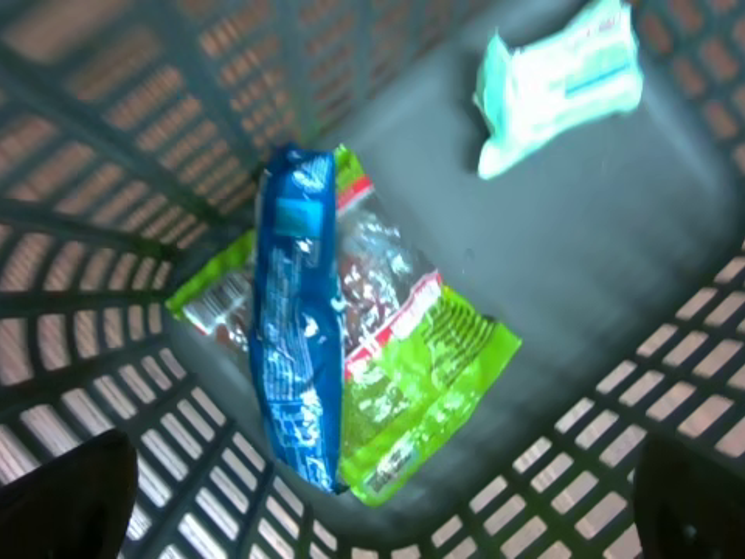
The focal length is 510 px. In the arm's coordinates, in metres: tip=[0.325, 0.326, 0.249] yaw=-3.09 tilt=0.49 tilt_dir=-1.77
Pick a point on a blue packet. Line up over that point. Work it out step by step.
Blue packet: at (294, 340)
Going straight down, the gripper lands at: (332, 349)
Error right in the picture ≈ -0.020 m
Error up in the picture ≈ 0.006 m
Picture right, in the arm's axes = (cos(yaw), sin(yaw)) = (cos(-3.09), sin(-3.09)) = (-0.999, -0.052)
Picture up, in the arm's axes = (-sin(yaw), cos(yaw)) = (0.052, -0.999)
Move = error right × picture right + error up × picture up = -0.020 × (-0.999, -0.052) + 0.006 × (0.052, -0.999) = (0.020, -0.005) m
New position = tip + move = (0.325, 0.326) + (0.020, -0.005) = (0.345, 0.321) m
Distance to move = √(0.020² + (-0.005)²) = 0.021 m
Lined up already (within 0.02 m)? 0.021 ≥ 0.02, so no
